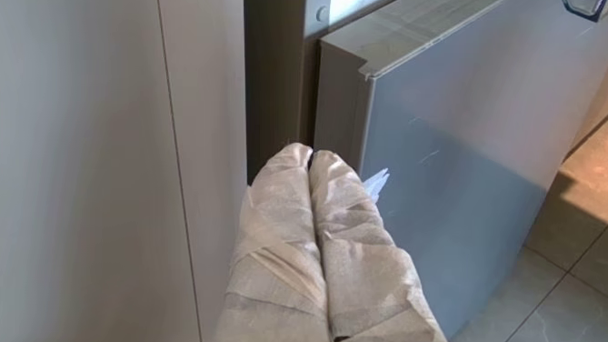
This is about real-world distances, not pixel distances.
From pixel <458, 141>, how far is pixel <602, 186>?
109.1 cm
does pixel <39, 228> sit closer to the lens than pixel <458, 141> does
yes
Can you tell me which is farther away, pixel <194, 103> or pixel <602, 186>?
pixel <602, 186>
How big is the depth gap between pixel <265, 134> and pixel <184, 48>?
12.9 cm
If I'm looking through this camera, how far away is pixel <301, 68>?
44.2 cm
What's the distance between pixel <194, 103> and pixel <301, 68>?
8.6 cm
